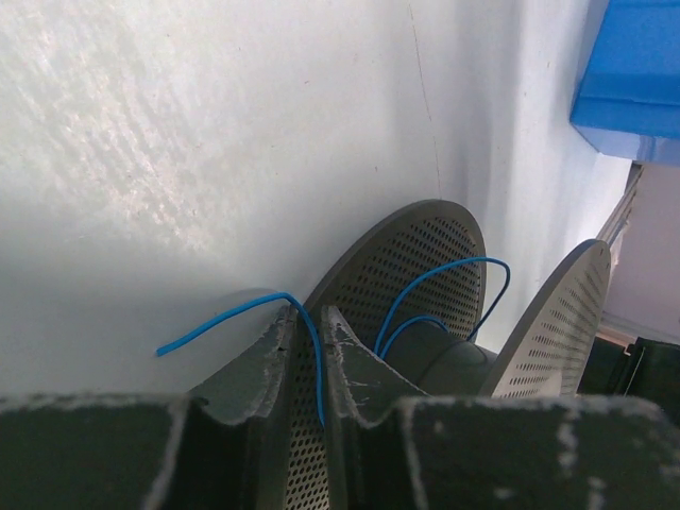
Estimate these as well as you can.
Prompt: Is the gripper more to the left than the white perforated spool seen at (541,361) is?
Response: yes

